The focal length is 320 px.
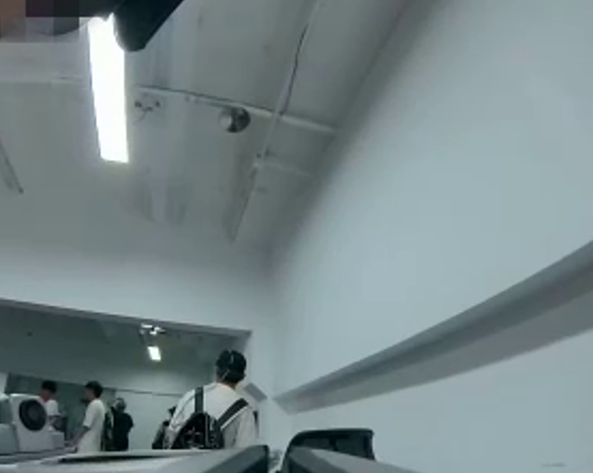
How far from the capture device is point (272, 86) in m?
2.25

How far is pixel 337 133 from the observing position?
2218mm

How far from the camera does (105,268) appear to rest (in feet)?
9.27

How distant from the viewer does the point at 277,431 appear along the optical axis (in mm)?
2486

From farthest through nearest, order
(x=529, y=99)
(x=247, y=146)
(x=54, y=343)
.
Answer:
1. (x=54, y=343)
2. (x=247, y=146)
3. (x=529, y=99)

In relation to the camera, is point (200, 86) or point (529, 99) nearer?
point (529, 99)

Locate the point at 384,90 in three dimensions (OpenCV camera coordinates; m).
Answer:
(0.475, -0.800, 1.717)

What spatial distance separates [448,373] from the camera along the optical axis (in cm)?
111.6

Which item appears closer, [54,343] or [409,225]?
[409,225]

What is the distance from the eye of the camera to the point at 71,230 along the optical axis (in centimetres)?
288.5

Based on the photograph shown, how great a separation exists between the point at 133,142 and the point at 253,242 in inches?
61.78

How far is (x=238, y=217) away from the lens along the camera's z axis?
3.10 m

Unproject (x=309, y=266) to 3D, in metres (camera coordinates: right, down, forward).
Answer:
(0.092, 0.212, 2.317)

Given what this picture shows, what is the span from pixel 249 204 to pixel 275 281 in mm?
779

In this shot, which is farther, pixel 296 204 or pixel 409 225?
pixel 296 204

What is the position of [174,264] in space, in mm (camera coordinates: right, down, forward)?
(-1206, 254, 3071)

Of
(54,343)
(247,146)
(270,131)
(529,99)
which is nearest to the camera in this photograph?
(529,99)

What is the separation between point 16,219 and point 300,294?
302.0 centimetres

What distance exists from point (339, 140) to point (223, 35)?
1.01 meters

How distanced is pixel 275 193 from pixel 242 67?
1.10 metres

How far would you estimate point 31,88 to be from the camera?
2.08 metres

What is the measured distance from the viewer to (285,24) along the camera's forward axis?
6.248 feet

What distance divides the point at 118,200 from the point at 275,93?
2049 millimetres
